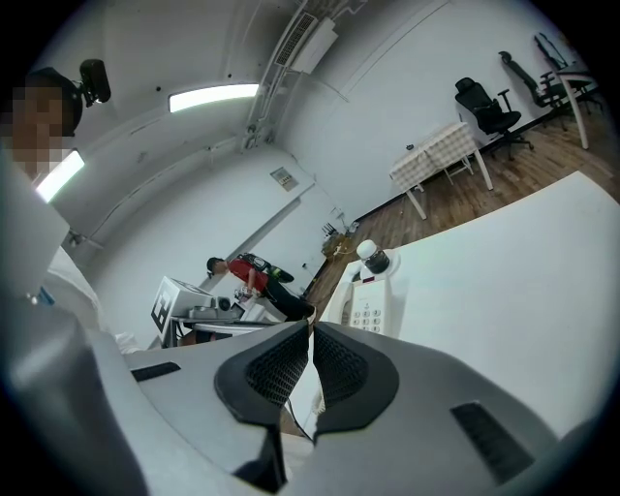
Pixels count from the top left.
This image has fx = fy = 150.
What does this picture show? It shows a wide, tilted view from a gripper over a white table with a keypad device, in a bright room with people, chairs and other tables.
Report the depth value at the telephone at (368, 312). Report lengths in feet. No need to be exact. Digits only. 1
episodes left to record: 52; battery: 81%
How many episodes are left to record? 52 episodes
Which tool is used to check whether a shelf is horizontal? A spirit level
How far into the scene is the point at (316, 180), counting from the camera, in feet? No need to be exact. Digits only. 11
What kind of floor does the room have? Brown wood-look flooring
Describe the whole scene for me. A gripper with black textured fingertips points over a white table that holds a pale device with a keypad and a small round item with a white top. Beyond it is a white-walled room with a person in a red top and dark cap bending over a work surface, and another person with a blurred face is at the left edge. Black office chairs and a small table with a checked cloth stand on the far side under bright ceiling lights.
